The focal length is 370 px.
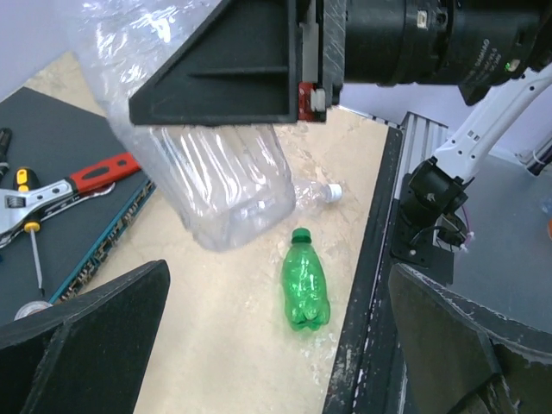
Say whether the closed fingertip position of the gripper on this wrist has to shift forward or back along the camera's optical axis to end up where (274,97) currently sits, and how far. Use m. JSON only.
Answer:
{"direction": "forward", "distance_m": 0.029}

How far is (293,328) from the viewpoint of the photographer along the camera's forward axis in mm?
513

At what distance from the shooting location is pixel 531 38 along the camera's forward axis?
0.18 meters

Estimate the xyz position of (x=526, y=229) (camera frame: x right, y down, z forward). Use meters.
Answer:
(0.490, 0.044, 0.695)

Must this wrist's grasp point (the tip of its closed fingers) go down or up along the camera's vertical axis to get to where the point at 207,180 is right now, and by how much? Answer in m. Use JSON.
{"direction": "up", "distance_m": 0.038}

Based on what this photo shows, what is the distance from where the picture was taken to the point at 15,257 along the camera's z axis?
0.49m

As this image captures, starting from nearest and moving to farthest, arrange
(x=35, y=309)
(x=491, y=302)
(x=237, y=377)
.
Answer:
(x=35, y=309), (x=237, y=377), (x=491, y=302)

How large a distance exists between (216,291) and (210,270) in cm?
3.5

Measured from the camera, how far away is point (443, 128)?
0.84 meters

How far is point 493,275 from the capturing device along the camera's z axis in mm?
624

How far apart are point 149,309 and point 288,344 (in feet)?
1.38

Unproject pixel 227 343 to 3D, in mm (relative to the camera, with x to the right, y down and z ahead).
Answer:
(-65, 185, 506)

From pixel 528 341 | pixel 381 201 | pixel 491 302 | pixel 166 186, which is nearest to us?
pixel 528 341

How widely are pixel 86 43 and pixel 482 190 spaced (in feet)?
2.49

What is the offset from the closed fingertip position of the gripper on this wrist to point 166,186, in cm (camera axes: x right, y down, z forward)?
(-5.7, -3.5, 4.7)

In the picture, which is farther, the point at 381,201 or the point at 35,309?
the point at 381,201

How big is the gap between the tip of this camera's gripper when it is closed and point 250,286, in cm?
42.1

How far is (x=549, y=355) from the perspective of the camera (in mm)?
60

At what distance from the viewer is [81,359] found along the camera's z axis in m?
0.09

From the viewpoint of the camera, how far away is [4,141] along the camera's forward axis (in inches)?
22.90

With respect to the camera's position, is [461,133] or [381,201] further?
[381,201]

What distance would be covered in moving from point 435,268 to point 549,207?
0.32 m

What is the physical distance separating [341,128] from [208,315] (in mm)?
479

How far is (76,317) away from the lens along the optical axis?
0.295 feet

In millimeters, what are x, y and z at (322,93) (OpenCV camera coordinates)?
(22, -54, 175)

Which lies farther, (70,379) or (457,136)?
(457,136)

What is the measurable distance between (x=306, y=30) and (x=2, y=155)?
57.0cm
